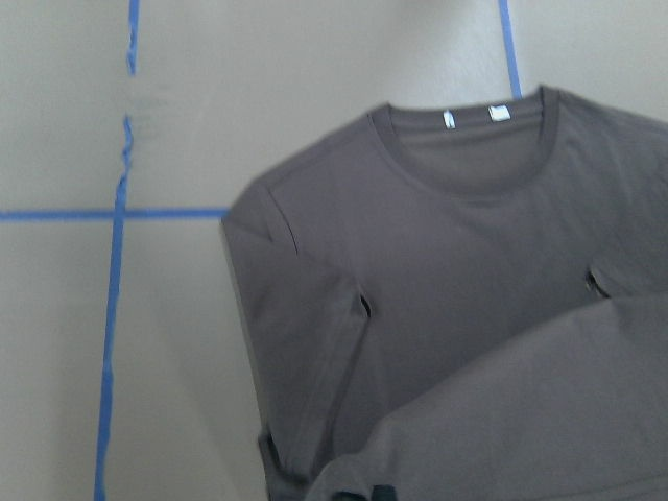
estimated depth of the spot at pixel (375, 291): 45.2 cm
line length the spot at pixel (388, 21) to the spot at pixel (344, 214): 22.5 cm
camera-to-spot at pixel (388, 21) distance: 52.4 cm
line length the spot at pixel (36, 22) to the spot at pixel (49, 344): 33.2 cm
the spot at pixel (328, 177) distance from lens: 47.7 cm
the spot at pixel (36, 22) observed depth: 49.8 cm
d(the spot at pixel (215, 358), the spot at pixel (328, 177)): 20.0 cm
